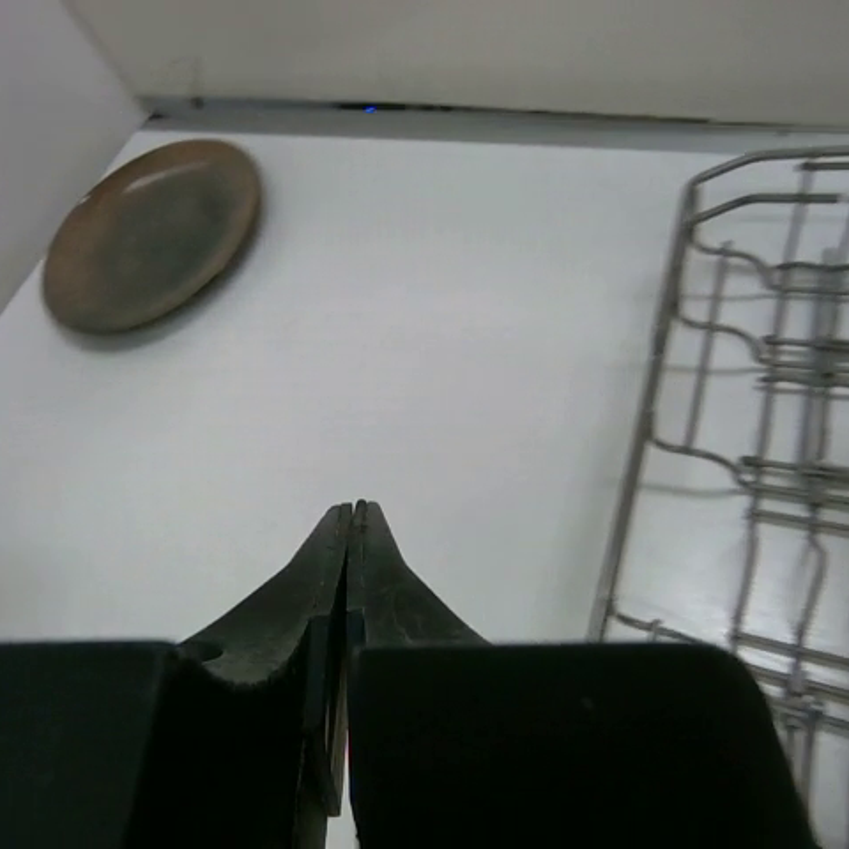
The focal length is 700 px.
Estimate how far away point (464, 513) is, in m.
0.45
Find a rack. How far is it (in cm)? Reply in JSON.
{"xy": [795, 363], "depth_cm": 42.1}
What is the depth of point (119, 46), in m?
0.77
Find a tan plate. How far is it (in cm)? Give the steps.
Location: (167, 221)
Edge pixels: (52, 314), (248, 157)
Size in pixels = √((248 - 52)² + (314 - 157)²) = 251 px
Real size ≈ 23.9 cm
Depth = focal length · real size / size in pixels = 700 · 23.9 / 251 = 66.7 cm
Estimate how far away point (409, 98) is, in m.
0.66
